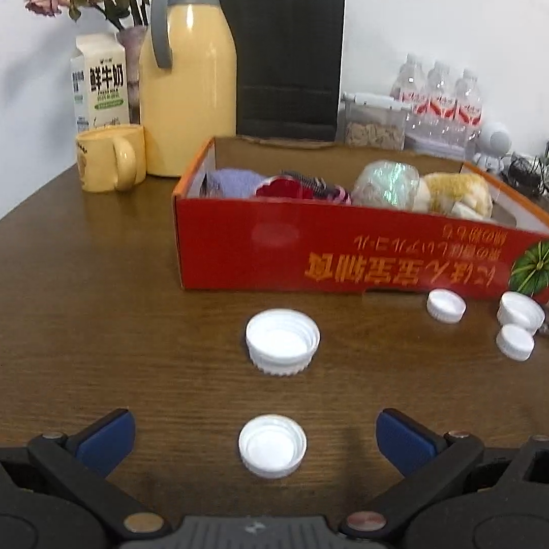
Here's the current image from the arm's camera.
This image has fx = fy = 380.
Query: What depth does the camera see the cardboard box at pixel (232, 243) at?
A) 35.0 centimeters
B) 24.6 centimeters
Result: B
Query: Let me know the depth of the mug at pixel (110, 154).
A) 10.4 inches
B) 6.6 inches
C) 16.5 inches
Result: C
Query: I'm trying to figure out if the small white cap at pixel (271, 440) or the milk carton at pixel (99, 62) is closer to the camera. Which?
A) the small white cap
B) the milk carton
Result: A
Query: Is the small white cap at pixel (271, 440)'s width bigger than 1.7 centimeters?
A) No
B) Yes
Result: B
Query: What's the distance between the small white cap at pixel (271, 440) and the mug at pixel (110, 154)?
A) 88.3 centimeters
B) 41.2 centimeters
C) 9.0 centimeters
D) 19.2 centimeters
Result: B
